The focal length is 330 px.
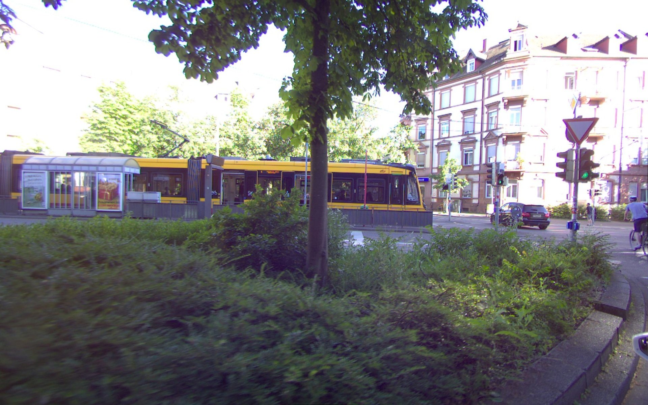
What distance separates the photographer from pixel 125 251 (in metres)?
3.77

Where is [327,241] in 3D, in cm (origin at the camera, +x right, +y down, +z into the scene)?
(2, 54, 522)

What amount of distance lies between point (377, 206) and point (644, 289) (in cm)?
1232

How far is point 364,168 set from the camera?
18.1m

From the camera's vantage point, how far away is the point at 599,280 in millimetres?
5678

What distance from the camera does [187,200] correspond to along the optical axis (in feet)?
61.4

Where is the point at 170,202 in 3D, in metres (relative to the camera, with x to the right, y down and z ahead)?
(-7.71, -0.10, 16.45)

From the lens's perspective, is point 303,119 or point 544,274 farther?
point 544,274

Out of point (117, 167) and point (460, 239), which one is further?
point (117, 167)

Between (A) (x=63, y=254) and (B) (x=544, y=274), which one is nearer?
(A) (x=63, y=254)

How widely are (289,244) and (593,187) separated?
1291 inches

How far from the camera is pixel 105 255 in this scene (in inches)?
137

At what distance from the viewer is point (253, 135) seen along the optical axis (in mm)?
33488

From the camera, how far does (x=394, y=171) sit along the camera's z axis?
711 inches

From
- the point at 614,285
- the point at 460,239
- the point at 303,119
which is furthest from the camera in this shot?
the point at 460,239

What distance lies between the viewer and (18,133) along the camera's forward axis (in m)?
42.0

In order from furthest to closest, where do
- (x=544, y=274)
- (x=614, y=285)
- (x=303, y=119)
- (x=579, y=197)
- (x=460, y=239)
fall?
1. (x=579, y=197)
2. (x=460, y=239)
3. (x=614, y=285)
4. (x=544, y=274)
5. (x=303, y=119)

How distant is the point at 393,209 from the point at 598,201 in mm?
27116

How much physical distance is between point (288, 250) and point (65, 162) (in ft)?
56.4

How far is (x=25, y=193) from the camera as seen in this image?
16766 mm

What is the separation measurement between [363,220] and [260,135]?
22.8m

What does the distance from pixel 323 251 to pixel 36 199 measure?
61.0 ft

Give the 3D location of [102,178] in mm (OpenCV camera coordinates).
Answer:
(-11167, -1290, 16562)
